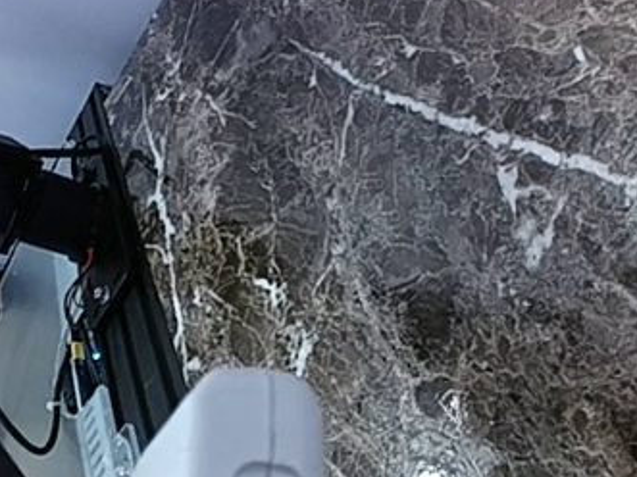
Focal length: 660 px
<question>Who's farther from the camera here, the spot at column 339, row 116 or the spot at column 455, row 20? Use a full sentence.</question>
<answer>Comparing how far the spot at column 339, row 116 and the spot at column 455, row 20 are from the camera, the farther is the spot at column 339, row 116.</answer>
<question>Who's farther from the camera here, the spot at column 516, row 225 or the spot at column 74, row 118? Use a full sentence.</question>
<answer>Comparing how far the spot at column 516, row 225 and the spot at column 74, row 118 are from the camera, the farther is the spot at column 74, row 118.</answer>
<question>Who's farther from the camera here, the spot at column 253, row 352 or the spot at column 547, row 243? Use a full sentence.</question>
<answer>Comparing how far the spot at column 253, row 352 and the spot at column 547, row 243 are from the camera, the farther is the spot at column 253, row 352.</answer>
<question>Depth of the spot at column 12, row 439 from the viewer? Round it. Use a full sentence.</question>
<answer>The range from the camera to the spot at column 12, row 439 is 56 cm.</answer>
